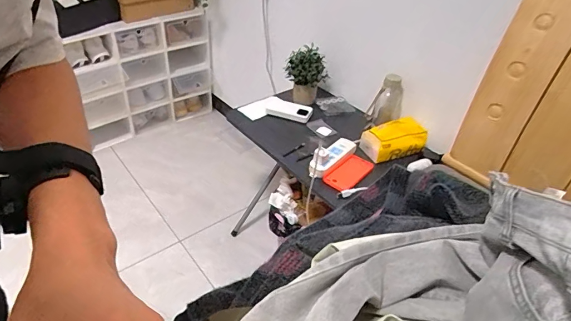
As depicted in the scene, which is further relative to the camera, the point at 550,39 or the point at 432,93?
the point at 432,93

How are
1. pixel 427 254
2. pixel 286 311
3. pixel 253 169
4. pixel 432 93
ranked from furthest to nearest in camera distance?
1. pixel 253 169
2. pixel 432 93
3. pixel 427 254
4. pixel 286 311

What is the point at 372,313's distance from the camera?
1.580 feet

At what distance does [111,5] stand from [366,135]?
1.304 metres

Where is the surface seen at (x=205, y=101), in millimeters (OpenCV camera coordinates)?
(-456, -333, 2195)

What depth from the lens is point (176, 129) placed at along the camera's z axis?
2109 mm

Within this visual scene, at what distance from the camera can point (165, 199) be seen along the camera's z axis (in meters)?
1.753

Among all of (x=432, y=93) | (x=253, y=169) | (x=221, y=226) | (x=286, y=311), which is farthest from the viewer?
(x=253, y=169)

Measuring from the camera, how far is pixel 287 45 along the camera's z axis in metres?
1.577

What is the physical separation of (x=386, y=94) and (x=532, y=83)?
0.383 meters

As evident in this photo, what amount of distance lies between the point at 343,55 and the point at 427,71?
31.6 centimetres

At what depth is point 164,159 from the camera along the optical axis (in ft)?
6.451

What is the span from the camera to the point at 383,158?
111.0 cm

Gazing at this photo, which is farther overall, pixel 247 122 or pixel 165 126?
pixel 165 126

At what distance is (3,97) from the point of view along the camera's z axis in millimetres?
326

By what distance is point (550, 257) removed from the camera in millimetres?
351

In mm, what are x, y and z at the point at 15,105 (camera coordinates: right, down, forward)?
(-241, -50, 329)

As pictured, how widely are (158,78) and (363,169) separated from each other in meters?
1.263

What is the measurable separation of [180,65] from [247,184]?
0.770 metres

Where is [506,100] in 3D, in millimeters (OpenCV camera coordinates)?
(465, -128, 883)

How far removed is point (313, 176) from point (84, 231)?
833mm

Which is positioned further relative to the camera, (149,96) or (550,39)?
(149,96)

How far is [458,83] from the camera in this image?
1.135m
